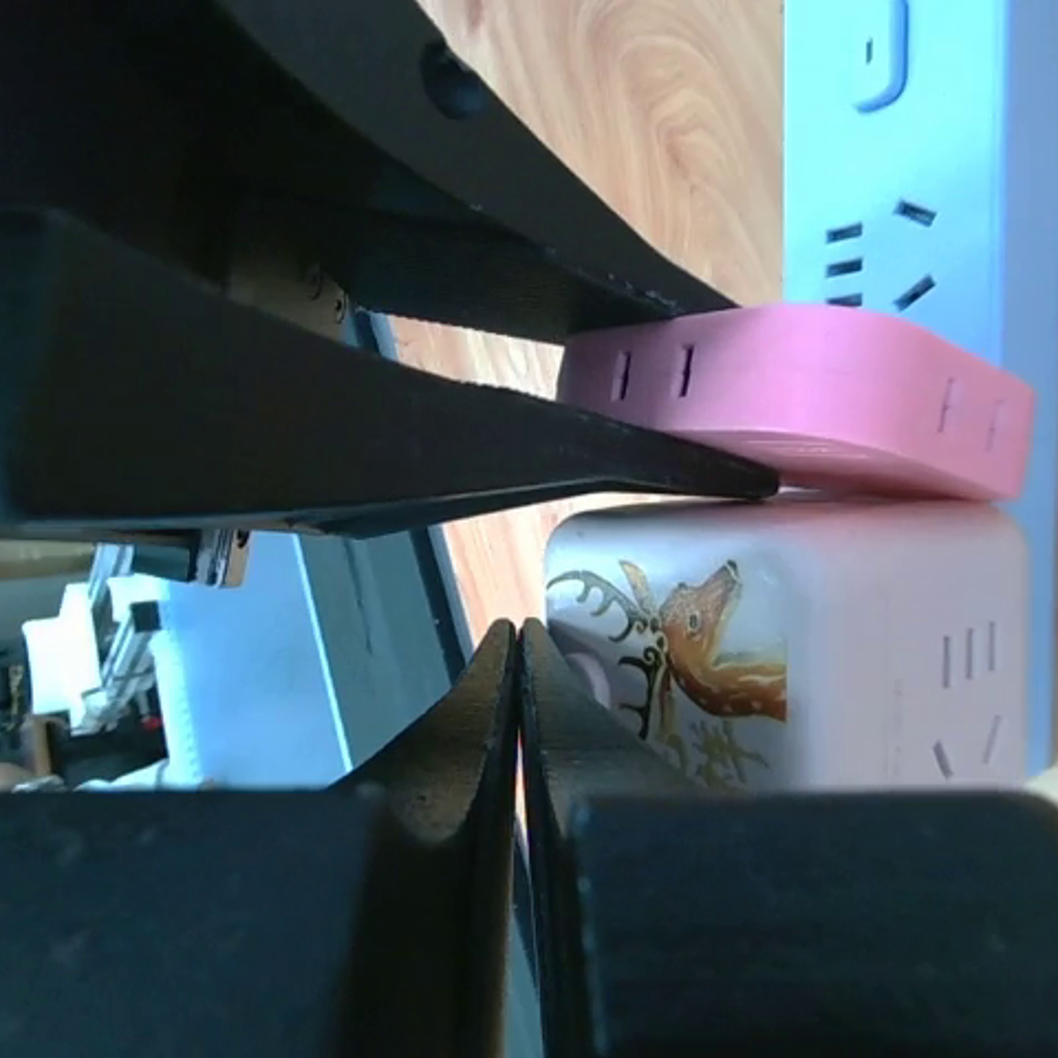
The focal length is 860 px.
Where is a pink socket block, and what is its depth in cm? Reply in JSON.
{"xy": [851, 397], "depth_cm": 10.3}
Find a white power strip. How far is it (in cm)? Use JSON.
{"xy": [929, 109], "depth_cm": 14.2}
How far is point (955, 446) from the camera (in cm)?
11.2
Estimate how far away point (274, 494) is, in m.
0.080
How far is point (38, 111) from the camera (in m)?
0.070
